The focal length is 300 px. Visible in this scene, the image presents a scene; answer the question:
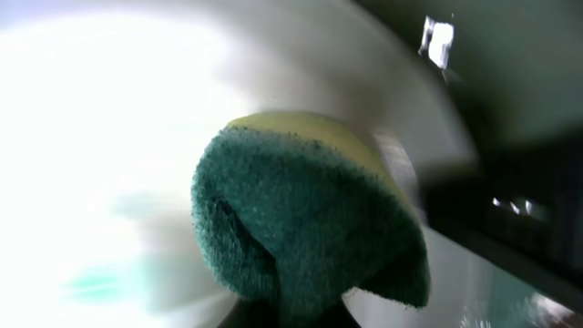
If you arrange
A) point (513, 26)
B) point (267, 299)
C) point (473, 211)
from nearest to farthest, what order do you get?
1. point (267, 299)
2. point (473, 211)
3. point (513, 26)

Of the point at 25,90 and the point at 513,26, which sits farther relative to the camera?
the point at 513,26

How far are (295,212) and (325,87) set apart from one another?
0.04 meters

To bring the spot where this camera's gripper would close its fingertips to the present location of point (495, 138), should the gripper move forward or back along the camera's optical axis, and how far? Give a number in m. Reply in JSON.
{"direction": "forward", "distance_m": 0.027}

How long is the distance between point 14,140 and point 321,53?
8.6cm

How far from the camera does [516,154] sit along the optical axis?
0.07 m

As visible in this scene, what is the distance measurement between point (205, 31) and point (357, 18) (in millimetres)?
48

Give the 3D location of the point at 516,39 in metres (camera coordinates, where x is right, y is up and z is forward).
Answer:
(0.091, 0.051, 0.119)

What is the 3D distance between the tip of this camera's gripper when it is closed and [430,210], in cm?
5.0

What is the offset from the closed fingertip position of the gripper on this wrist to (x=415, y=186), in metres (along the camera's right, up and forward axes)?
(0.046, 0.026, 0.012)

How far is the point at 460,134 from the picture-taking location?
11.7 centimetres

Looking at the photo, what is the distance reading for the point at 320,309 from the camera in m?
0.06

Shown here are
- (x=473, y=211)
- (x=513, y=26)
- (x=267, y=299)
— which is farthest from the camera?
(x=513, y=26)

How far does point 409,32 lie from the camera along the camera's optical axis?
0.337 feet

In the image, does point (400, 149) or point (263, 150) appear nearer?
point (263, 150)

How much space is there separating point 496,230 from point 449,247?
46mm

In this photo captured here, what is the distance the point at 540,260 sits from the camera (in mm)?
82

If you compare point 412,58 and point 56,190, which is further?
point 412,58

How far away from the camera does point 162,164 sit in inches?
3.35

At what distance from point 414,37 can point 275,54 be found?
52 mm

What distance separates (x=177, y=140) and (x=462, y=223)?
0.292 feet

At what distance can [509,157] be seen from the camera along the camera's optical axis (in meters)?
0.08

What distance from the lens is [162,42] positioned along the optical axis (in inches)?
3.13

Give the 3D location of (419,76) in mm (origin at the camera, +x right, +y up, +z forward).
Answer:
(46, 32, 108)

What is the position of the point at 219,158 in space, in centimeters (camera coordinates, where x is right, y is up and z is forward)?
(-2.0, 0.2, 8.0)

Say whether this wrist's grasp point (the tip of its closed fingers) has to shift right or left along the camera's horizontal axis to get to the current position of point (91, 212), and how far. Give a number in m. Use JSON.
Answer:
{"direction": "left", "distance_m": 0.055}

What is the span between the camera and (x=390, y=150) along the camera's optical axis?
10.7cm
